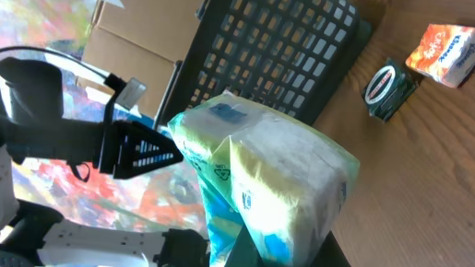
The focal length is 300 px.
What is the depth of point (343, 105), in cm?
51.1
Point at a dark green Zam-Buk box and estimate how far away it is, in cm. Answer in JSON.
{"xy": [392, 86], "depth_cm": 35.7}
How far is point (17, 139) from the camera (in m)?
0.365
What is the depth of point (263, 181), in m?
0.074
